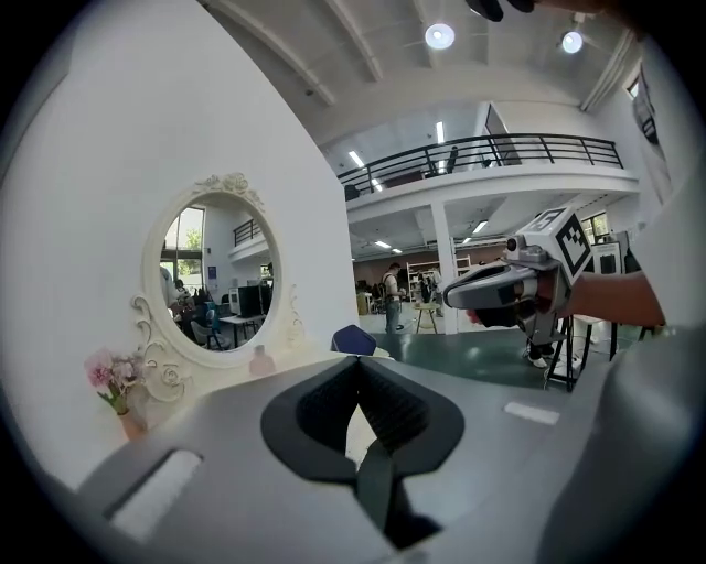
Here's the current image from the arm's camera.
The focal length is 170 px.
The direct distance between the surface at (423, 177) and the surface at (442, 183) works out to 1.7 feet.
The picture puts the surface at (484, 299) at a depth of 0.5 feet.
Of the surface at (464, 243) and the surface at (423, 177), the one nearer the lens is the surface at (423, 177).
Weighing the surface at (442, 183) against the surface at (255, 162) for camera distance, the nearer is the surface at (255, 162).
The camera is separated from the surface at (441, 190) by 7.6 feet.
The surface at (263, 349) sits 1.7 feet from the camera.
